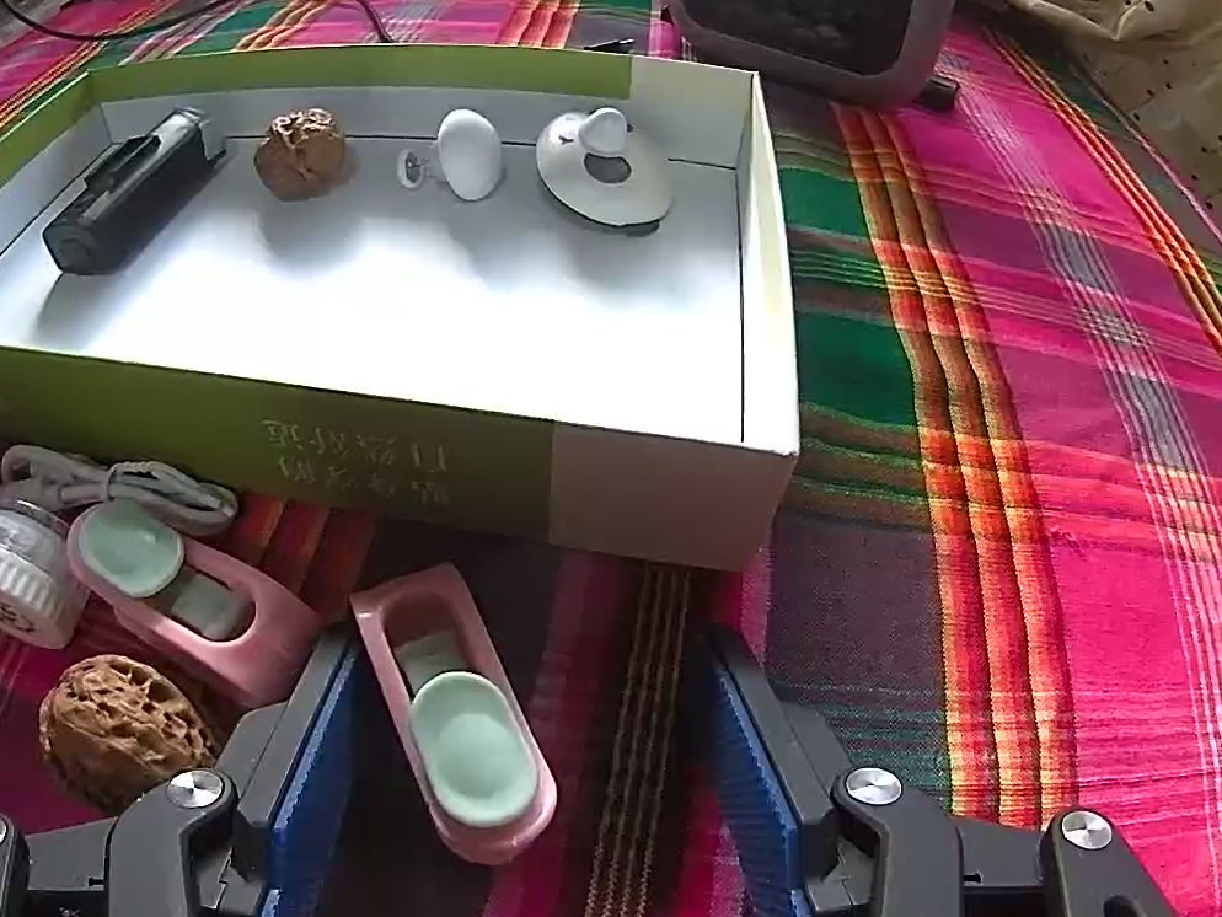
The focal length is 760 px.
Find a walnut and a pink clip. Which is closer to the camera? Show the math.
Walnut: pixel (117, 728), depth ~ 9.1 cm
Pink clip: pixel (405, 611), depth ~ 11.4 cm
Depths: 9.1 < 11.4
Answer: walnut
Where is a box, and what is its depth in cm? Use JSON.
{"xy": [514, 366], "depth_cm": 16.8}
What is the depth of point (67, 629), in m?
0.12
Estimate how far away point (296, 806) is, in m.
0.08
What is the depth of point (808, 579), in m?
0.14
